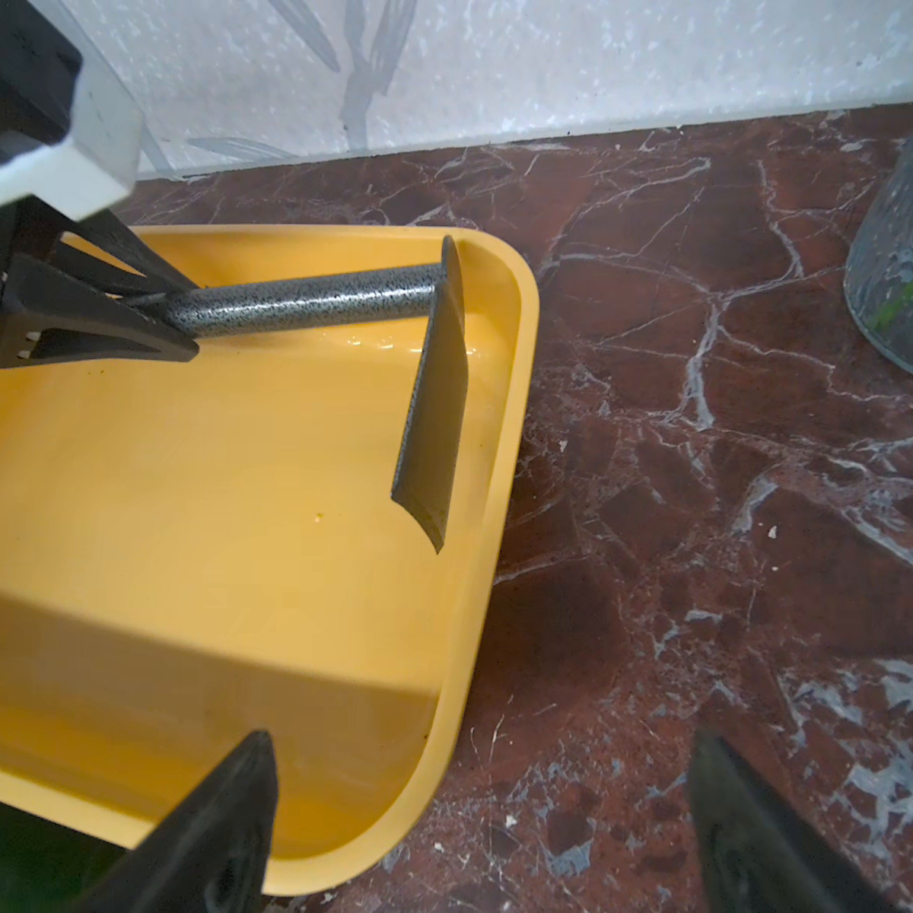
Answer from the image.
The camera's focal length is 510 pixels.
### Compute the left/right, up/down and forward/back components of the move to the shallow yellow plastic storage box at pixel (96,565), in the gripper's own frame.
8.5 inches left, then 3.5 inches down, then 6.6 inches forward

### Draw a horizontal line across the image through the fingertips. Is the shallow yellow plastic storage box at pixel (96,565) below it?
no

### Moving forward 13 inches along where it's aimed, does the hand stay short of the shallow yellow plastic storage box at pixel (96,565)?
no

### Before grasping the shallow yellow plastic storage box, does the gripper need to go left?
yes

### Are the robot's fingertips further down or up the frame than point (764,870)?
up

